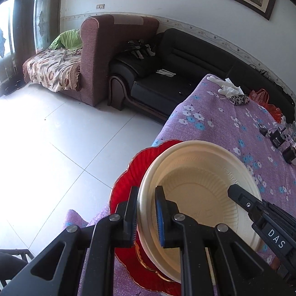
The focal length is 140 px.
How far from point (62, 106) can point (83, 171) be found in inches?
33.44

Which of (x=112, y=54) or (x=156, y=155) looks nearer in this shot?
(x=156, y=155)

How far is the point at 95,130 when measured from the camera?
1.190 meters

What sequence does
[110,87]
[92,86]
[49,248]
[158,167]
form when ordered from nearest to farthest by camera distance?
[49,248], [158,167], [92,86], [110,87]

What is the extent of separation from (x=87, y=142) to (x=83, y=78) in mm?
590

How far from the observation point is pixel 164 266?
7.7cm

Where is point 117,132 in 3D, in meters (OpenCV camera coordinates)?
(-0.271, -0.135, 1.220)

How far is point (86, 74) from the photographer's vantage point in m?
1.017

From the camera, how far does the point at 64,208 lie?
77.3cm

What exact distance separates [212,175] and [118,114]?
4.242 ft

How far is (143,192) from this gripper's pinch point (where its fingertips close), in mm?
28

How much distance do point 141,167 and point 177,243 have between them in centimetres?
10.1

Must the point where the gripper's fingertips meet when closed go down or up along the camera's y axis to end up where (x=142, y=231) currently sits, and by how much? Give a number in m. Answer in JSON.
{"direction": "down", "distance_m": 0.022}

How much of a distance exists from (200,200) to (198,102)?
29.7cm

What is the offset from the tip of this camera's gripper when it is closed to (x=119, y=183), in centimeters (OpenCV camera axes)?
(-2.8, -0.4, 0.7)

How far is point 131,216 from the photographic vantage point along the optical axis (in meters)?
0.079

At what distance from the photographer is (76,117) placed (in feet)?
4.040

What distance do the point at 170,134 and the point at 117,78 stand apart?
108.4cm

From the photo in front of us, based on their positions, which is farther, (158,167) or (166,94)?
(166,94)

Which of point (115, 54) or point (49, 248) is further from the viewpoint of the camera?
point (115, 54)

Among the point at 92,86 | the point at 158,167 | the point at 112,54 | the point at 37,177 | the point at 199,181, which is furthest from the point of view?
the point at 92,86

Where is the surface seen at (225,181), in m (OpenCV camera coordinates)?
(0.100, 0.042, 0.156)

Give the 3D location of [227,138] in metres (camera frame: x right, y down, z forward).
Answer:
(0.199, -0.026, 0.312)

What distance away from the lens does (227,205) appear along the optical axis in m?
0.152

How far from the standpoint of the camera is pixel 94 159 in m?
1.032

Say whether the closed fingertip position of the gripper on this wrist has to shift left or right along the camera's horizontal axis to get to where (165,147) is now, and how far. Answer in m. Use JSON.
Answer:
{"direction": "right", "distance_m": 0.023}

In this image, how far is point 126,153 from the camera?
112.0 cm
